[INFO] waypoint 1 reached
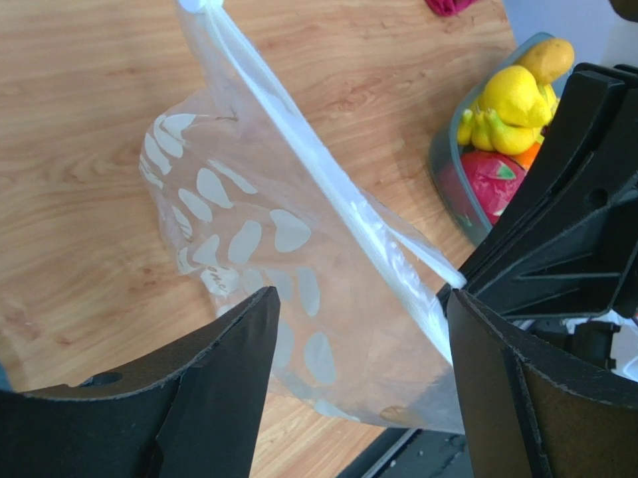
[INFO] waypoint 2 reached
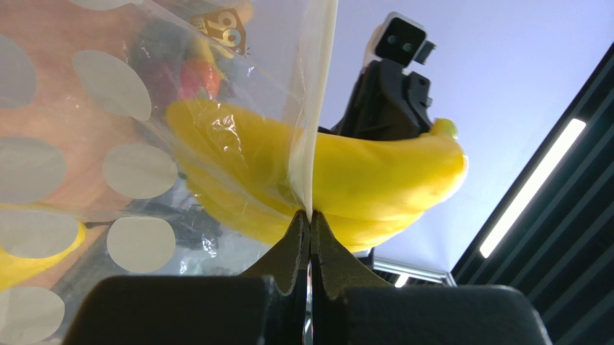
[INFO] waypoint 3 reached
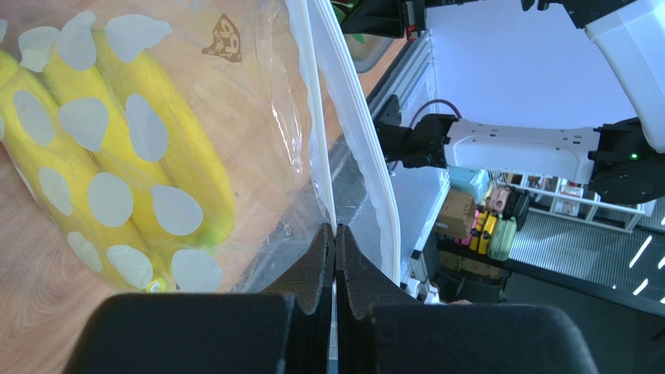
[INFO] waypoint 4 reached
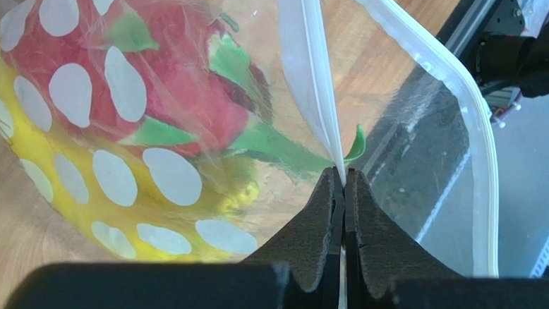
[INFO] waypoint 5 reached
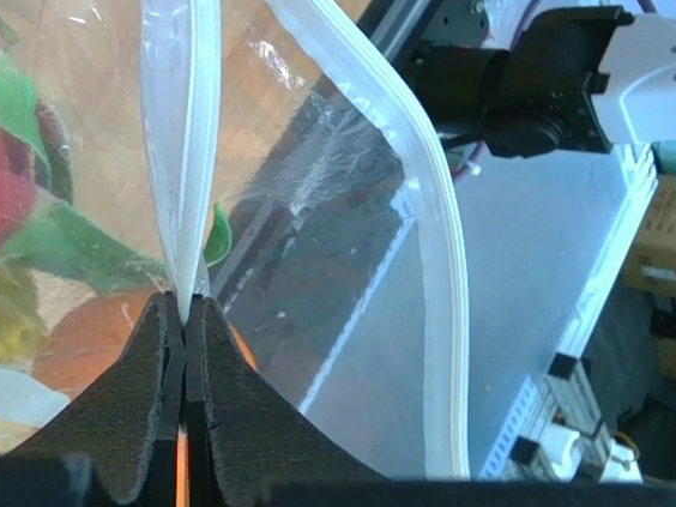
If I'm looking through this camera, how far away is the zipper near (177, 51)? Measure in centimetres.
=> It's about 12.0 centimetres away.
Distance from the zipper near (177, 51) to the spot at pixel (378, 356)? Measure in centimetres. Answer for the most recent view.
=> Estimated: 53.2 centimetres.
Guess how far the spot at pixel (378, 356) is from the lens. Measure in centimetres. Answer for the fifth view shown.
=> 63.8 centimetres, roughly.
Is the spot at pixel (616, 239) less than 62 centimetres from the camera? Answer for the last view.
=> no
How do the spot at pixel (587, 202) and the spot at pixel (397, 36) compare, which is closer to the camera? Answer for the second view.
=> Looks like the spot at pixel (397, 36).
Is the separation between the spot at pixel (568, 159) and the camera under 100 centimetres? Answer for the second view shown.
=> no
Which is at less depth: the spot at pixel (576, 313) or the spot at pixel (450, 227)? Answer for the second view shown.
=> the spot at pixel (450, 227)
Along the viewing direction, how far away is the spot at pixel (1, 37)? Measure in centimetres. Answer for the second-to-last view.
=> Approximately 23.9 centimetres.
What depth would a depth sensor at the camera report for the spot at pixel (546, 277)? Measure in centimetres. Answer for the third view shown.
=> I'd estimate 376.8 centimetres.
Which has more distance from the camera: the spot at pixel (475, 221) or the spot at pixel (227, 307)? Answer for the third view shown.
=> The spot at pixel (475, 221), I'd say.
